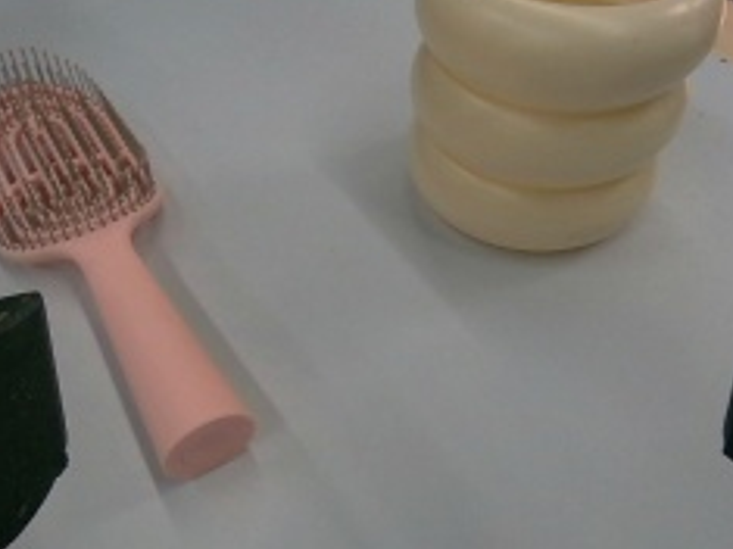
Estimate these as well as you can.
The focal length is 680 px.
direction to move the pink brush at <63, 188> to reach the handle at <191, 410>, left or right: right
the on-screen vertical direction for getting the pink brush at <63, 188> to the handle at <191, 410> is down
